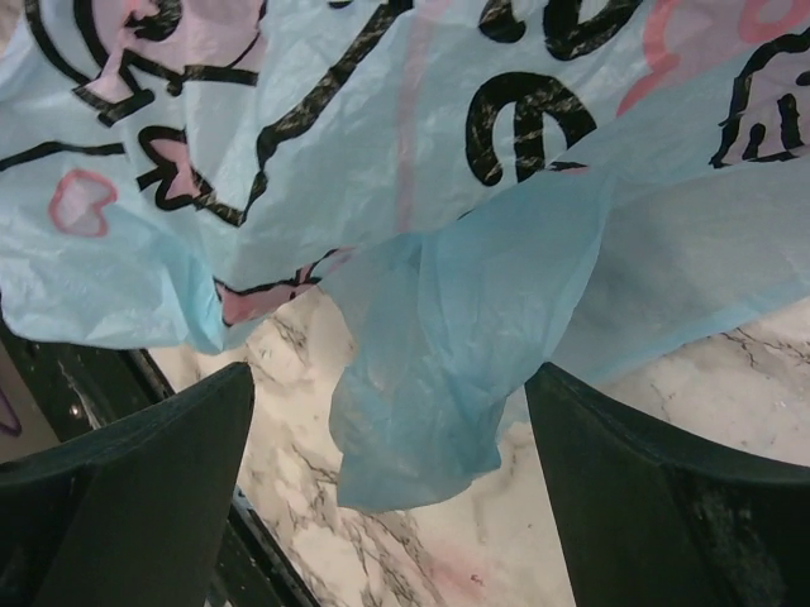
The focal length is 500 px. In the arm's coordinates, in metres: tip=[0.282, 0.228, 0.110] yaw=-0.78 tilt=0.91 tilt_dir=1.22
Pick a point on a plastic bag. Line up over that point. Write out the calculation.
Plastic bag: pixel (149, 129)
Spot straight below the gripper: (491, 335)
Offset right in the picture ≈ -0.043 m
Offset up in the picture ≈ 0.066 m
Picture right, in the arm's axes = (cos(yaw), sin(yaw)) = (cos(-0.78), sin(-0.78)) = (0.711, -0.703)
Picture up, in the arm's axes = (-sin(yaw), cos(yaw)) = (0.703, 0.711)
Move = offset right × picture right + offset up × picture up = -0.043 × (0.711, -0.703) + 0.066 × (0.703, 0.711) = (0.016, 0.077) m
Goal = tip + move = (0.282, 0.228) + (0.016, 0.077) = (0.298, 0.305) m
Distance to move = √(0.016² + 0.077²) = 0.079 m
Lined up to begin with (within 0.02 m)? 0.079 ≥ 0.02, so no
